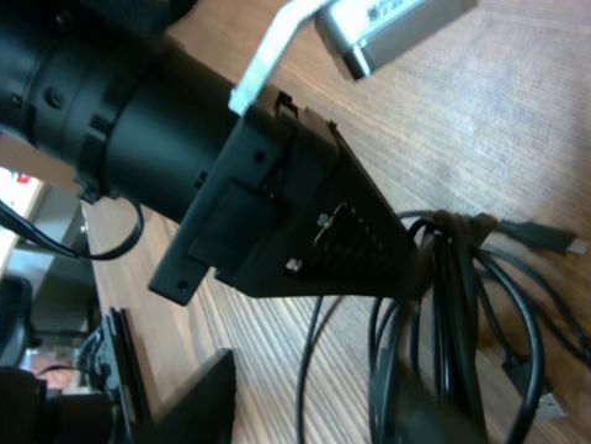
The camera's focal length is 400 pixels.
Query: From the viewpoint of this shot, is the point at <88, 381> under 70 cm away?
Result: yep
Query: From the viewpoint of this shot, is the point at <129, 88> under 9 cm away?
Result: nope
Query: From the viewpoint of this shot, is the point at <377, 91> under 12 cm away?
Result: nope
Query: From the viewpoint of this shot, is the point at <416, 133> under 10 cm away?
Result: nope
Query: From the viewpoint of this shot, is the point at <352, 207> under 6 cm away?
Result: nope
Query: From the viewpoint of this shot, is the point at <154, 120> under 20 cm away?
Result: yep
